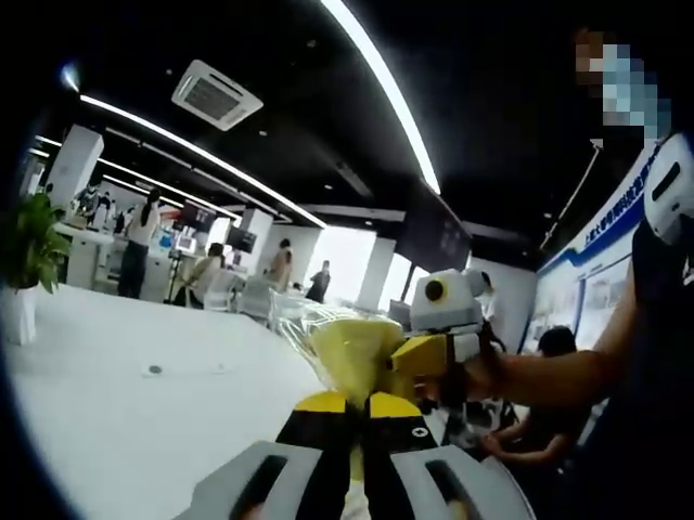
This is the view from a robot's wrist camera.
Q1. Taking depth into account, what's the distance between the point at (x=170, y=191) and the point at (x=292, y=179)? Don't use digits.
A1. three hundred eighty-three centimetres

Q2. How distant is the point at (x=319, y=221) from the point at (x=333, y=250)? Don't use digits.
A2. seventy-six centimetres

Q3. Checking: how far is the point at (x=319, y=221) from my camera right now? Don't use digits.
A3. five hundred six centimetres

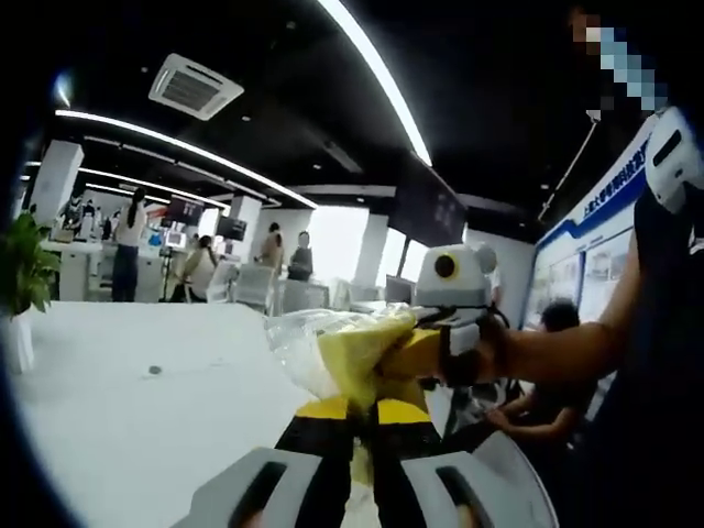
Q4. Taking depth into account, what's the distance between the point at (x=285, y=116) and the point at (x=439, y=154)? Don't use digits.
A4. one hundred ninety-one centimetres

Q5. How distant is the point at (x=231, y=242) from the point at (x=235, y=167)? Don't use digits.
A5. one hundred thirty-five centimetres

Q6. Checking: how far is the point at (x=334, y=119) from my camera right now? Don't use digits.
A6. two hundred seventeen centimetres

